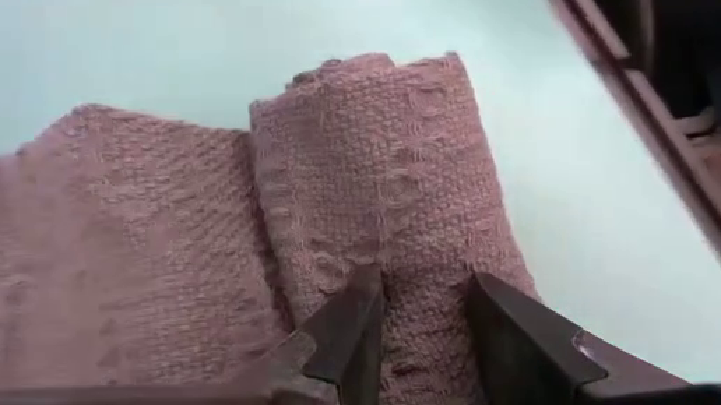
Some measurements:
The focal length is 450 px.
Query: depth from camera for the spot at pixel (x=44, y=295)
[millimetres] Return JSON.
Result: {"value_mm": 114}
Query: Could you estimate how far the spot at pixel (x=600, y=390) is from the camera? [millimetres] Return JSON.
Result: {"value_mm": 54}
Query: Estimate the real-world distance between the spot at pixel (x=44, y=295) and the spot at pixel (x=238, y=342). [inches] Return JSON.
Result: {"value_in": 2}
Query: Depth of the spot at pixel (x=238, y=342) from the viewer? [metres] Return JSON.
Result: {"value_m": 0.11}
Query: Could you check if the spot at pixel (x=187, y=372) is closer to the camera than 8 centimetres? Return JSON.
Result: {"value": false}
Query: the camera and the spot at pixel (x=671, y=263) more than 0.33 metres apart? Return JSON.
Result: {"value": false}
